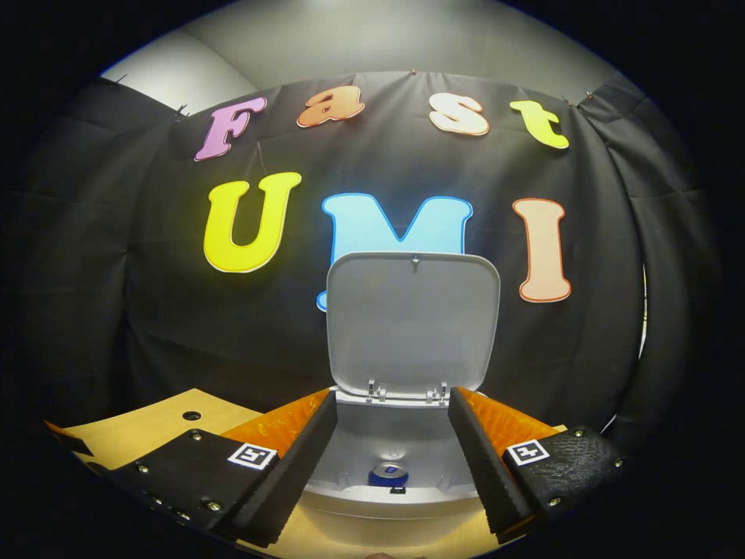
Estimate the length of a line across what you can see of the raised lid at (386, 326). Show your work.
True size ≈ 19.7 cm
Endpoints: (326, 324), (495, 331)
Size in pixels = √((495 − 326)² + (331 − 324)²) = 169 px
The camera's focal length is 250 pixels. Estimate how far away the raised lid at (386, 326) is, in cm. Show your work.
Depth = focal length × true size ÷ size in pixels = 250 × 19.7 ÷ 169 = 29.1 cm
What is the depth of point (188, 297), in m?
0.52
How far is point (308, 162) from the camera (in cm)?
53.6
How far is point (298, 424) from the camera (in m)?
0.10
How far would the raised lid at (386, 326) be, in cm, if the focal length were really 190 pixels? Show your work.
Depth = focal length × true size ÷ size in pixels = 190 × 19.7 ÷ 169 = 22.1 cm
